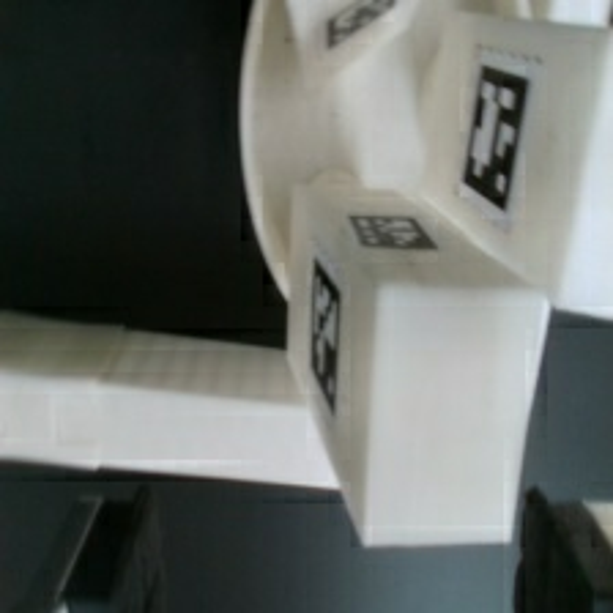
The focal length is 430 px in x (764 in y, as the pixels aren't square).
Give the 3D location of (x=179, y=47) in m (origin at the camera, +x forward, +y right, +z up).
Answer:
(0.171, -0.052, 0.056)

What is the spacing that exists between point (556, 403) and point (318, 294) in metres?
0.149

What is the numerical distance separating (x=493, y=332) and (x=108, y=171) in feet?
0.507

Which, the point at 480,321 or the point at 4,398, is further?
the point at 4,398

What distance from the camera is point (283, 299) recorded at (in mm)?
193

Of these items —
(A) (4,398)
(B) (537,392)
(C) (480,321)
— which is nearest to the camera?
(C) (480,321)

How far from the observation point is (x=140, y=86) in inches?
6.82

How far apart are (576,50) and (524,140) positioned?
17 mm

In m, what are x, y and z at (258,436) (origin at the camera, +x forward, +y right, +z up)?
(0.171, -0.021, -0.030)

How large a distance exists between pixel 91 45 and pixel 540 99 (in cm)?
15.8

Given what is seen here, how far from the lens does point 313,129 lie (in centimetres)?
17.3

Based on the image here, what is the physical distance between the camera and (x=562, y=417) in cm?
21.3

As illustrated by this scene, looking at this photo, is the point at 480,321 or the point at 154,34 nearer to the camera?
the point at 480,321

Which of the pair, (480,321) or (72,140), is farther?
(72,140)

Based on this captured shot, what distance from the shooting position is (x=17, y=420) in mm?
163

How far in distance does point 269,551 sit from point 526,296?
16.2 cm

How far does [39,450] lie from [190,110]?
0.308 ft

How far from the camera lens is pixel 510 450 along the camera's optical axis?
9.5cm

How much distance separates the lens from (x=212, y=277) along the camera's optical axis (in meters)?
0.190

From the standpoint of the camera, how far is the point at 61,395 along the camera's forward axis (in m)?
0.162

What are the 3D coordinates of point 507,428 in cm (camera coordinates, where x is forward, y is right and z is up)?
(9.4, 4.3, -1.5)

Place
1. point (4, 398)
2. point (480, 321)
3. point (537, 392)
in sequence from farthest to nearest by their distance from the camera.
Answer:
point (537, 392) → point (4, 398) → point (480, 321)

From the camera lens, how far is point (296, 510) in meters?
0.215
